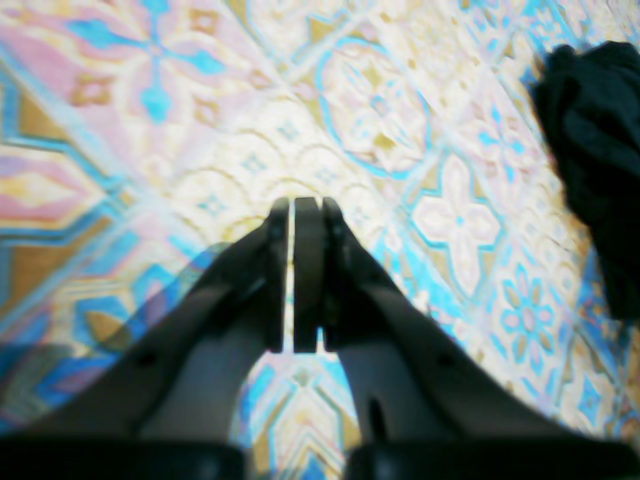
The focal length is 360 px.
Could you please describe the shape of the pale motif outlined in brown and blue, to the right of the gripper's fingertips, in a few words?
A four-lobed, cross-like flower

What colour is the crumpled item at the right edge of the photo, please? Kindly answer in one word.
Black

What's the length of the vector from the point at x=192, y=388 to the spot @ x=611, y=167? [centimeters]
37.6

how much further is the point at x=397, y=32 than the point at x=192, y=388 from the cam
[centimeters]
17.5

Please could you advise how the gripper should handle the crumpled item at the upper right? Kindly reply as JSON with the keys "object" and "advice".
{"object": "crumpled, soft-looking item at the upper right", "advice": "Move above it, pinch a raised fold gently between the fingers, and lift slowly so it doesn't snag or slip."}

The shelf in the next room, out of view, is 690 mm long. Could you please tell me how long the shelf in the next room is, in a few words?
690 mm

